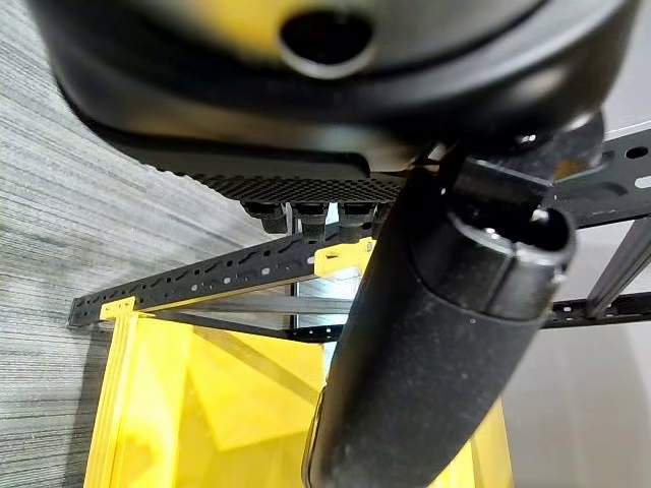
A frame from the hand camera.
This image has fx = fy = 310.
the spot at <435, 409> observed depth (cm): 6.1
lens-to-spot at <374, 113> distance (cm): 4.5
the spot at <435, 409> → the spot at <361, 352> length (cm): 1.8
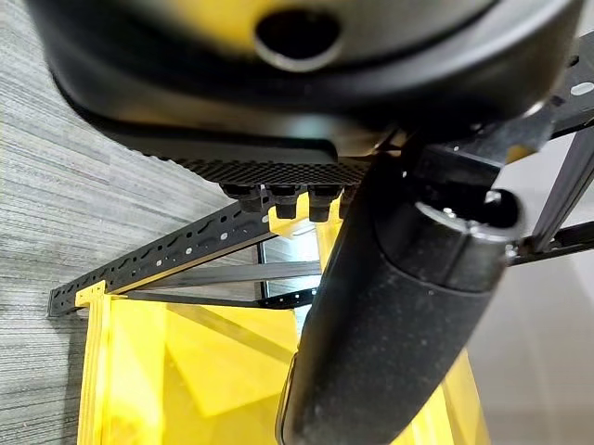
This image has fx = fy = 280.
the spot at <580, 39> observed depth (cm): 16.3
lens-to-spot at <244, 339> distance (cm): 56.8
the spot at <244, 339> → the spot at <580, 39> length (cm): 60.2
